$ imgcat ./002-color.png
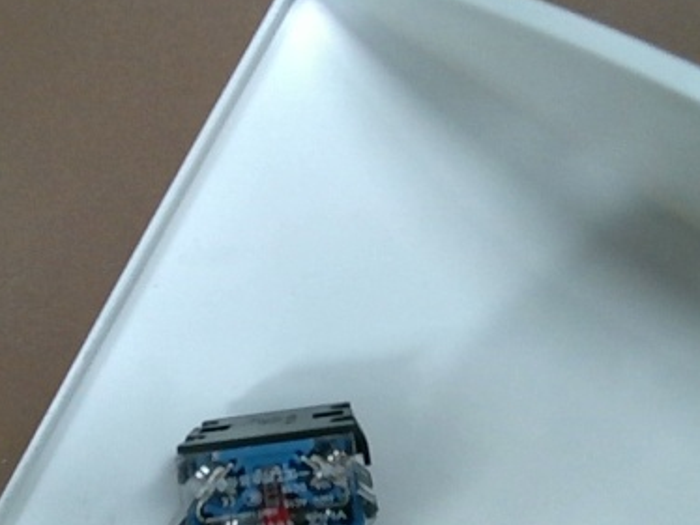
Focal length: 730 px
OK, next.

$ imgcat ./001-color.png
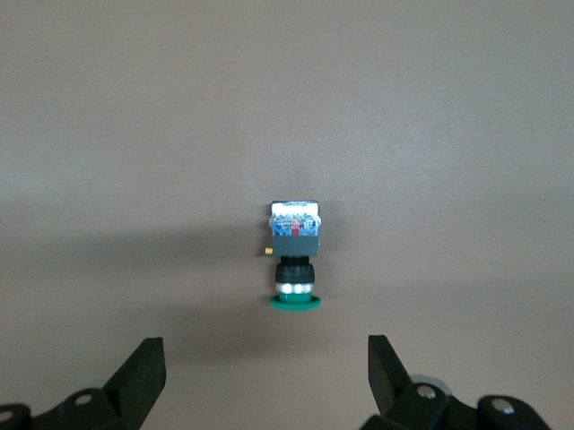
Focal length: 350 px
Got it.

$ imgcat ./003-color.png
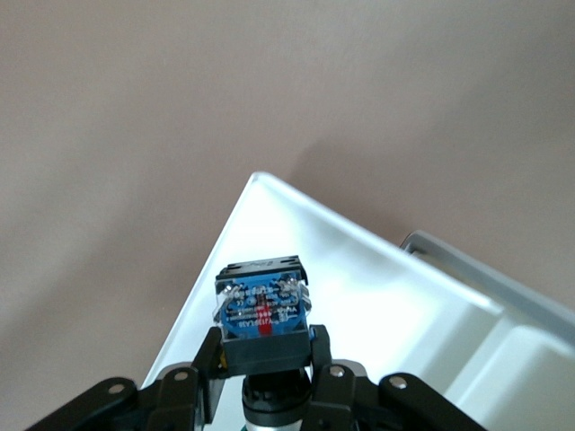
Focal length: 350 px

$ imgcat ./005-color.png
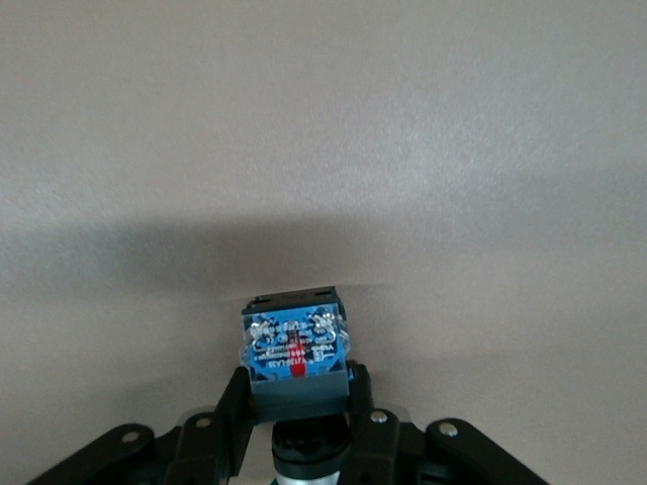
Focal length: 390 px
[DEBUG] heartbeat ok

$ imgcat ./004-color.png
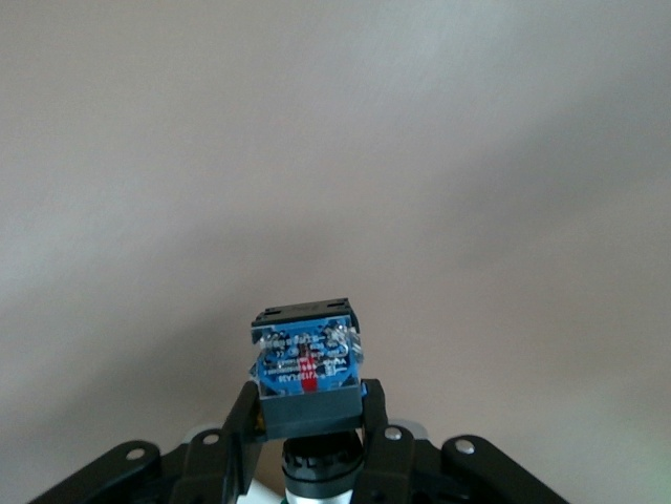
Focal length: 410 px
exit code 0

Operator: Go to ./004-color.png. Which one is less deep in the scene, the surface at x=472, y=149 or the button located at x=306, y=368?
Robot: the button located at x=306, y=368
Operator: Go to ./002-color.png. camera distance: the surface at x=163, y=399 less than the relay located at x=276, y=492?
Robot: no
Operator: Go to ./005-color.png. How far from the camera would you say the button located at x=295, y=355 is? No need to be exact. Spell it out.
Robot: fourteen centimetres
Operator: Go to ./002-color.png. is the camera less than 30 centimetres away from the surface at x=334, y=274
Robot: yes
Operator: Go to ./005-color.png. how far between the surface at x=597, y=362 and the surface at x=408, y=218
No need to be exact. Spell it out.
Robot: ten centimetres
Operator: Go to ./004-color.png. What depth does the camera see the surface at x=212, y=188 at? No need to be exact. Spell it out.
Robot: thirty-three centimetres
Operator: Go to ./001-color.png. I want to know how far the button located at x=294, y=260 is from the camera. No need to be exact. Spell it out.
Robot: twenty-five centimetres
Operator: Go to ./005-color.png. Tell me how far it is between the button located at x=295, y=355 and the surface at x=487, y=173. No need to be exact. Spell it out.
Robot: ten centimetres
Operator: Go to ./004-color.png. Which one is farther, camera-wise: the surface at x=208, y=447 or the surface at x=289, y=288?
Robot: the surface at x=289, y=288
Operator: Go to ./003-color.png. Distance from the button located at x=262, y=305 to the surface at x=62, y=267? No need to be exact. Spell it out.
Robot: twenty-eight centimetres
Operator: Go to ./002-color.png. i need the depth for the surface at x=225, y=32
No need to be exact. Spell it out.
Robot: twenty-three centimetres
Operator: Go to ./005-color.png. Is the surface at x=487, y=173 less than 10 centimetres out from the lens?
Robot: no
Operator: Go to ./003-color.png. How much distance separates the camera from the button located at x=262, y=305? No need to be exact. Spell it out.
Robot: fourteen centimetres
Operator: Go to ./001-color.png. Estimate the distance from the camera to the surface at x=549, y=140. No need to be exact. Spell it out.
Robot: twenty-six centimetres
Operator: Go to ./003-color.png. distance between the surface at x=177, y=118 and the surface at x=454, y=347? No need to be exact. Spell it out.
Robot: thirty-one centimetres
